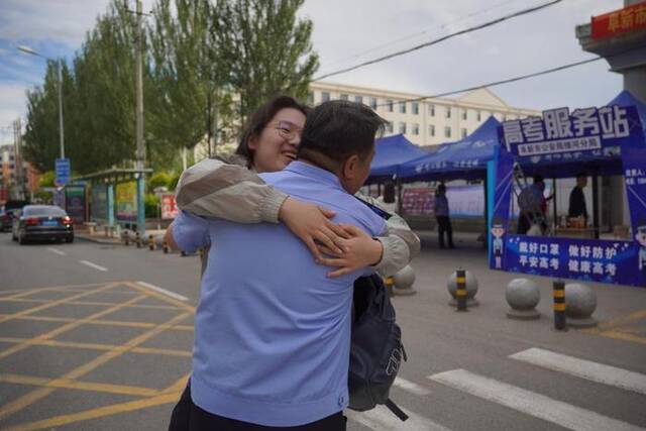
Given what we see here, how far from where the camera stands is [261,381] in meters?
1.39

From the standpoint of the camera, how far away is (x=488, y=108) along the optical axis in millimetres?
70312

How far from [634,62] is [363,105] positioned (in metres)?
17.3

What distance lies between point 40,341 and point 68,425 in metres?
2.75

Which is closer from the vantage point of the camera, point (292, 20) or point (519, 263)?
point (519, 263)

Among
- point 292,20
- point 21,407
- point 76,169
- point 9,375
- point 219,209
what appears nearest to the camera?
point 219,209

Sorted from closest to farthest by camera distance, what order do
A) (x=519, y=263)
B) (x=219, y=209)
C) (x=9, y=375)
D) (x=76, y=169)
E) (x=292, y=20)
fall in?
(x=219, y=209) < (x=9, y=375) < (x=519, y=263) < (x=292, y=20) < (x=76, y=169)

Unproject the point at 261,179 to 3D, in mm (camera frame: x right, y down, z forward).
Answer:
(-169, -101, 1502)

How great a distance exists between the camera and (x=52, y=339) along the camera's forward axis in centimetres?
620

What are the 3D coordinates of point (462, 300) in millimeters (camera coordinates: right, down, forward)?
(1930, 1170, 7477)

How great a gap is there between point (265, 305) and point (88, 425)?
3052 millimetres

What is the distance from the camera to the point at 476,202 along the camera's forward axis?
2164 cm

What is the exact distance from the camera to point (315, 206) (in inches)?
54.9

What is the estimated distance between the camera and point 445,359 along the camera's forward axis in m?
5.21

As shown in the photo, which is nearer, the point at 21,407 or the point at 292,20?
the point at 21,407

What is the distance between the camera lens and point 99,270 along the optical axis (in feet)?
41.4

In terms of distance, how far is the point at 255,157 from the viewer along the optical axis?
81.0 inches

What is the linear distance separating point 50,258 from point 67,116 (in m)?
30.4

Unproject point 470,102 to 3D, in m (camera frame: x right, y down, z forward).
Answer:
(18.84, -14.40, 69.00)

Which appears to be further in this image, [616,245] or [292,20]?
[292,20]

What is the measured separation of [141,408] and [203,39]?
2163 centimetres

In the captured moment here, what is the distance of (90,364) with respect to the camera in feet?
17.0

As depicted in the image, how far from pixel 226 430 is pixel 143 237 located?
1849cm
